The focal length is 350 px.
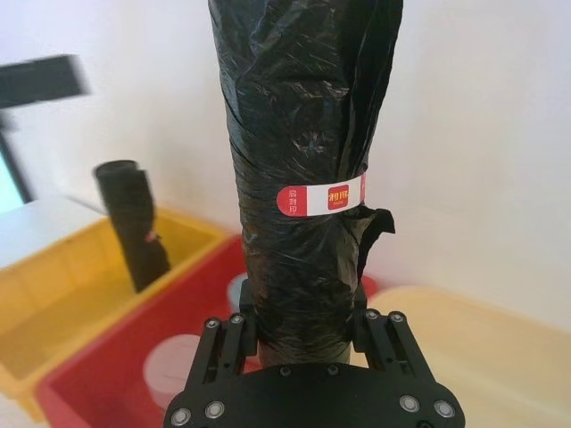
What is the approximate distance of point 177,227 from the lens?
18.13 inches

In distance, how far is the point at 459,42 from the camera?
237 millimetres

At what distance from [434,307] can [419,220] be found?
0.273 ft

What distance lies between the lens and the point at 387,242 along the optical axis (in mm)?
335

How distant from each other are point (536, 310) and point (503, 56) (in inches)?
7.95

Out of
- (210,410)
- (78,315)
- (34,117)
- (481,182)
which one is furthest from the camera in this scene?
(34,117)

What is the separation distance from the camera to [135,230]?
0.387m

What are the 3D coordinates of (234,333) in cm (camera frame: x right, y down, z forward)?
(-2.1, 4.8, 14.1)

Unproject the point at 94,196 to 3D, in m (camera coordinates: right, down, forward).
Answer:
(-0.349, -0.030, 0.637)

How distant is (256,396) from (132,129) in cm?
45.9

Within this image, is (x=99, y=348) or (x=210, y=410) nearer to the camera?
(x=210, y=410)

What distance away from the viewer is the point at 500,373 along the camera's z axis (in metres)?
0.313

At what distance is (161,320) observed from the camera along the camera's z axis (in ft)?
1.104

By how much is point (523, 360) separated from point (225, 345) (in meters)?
0.287

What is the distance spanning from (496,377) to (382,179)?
20.8 cm

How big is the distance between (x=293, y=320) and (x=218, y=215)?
33.4 centimetres

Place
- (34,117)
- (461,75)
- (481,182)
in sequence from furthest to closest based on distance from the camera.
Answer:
(34,117), (481,182), (461,75)

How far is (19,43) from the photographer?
21.63 inches

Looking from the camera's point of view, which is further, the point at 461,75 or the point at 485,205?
the point at 485,205

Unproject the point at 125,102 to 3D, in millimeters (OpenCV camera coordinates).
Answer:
(-212, -147, 463)

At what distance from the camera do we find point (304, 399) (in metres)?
0.102

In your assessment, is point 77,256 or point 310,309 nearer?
point 310,309

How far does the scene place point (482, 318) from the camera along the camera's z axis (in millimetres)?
304
